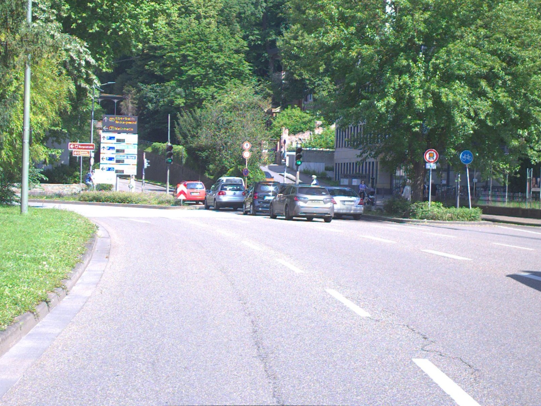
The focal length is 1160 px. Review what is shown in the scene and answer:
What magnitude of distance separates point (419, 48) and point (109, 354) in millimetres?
41287

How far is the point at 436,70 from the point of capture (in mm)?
48828

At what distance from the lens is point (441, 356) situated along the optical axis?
33.2 ft

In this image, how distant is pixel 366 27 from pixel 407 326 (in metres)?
40.8

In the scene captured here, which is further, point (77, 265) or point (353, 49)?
point (353, 49)

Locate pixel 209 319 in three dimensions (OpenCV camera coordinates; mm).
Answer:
(-649, 1230, 12322)

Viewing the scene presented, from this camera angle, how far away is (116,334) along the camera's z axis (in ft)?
36.3

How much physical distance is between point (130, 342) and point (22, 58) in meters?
22.1

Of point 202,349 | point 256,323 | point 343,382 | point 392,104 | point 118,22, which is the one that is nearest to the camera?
point 343,382

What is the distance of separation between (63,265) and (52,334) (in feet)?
19.3

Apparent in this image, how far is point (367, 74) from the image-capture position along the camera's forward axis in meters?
50.5

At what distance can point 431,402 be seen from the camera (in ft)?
26.2

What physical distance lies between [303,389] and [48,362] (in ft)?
7.75

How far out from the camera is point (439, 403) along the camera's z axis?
26.1 ft

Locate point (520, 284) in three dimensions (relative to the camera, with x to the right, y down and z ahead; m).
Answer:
(3.66, 1.18, 17.06)

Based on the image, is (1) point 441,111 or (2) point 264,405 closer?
(2) point 264,405

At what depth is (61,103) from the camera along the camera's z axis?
4697cm

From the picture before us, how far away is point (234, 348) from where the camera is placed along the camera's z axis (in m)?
10.3

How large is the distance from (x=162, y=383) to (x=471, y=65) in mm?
40839

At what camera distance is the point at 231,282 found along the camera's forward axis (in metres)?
16.8

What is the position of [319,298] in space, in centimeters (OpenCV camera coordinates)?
(62, 119, 1462)

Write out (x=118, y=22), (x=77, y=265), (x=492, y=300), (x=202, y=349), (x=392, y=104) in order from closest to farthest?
(x=202, y=349) → (x=492, y=300) → (x=77, y=265) → (x=392, y=104) → (x=118, y=22)

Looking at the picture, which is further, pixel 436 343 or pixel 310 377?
pixel 436 343
